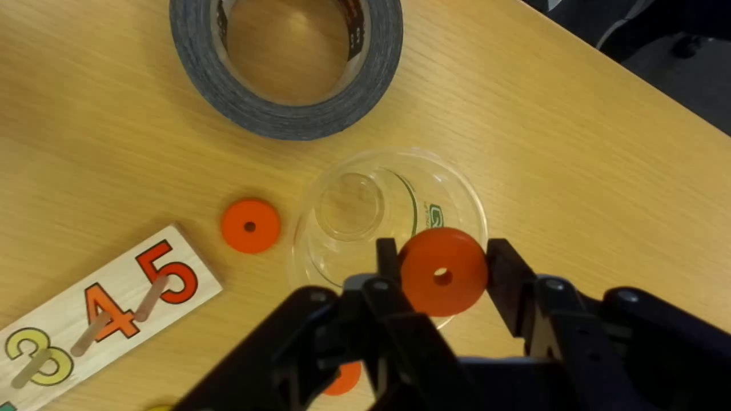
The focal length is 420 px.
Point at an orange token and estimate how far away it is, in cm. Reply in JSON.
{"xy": [443, 280], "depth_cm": 16.7}
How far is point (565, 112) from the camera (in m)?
0.317
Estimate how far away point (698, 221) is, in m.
0.365
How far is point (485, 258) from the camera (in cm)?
16.7
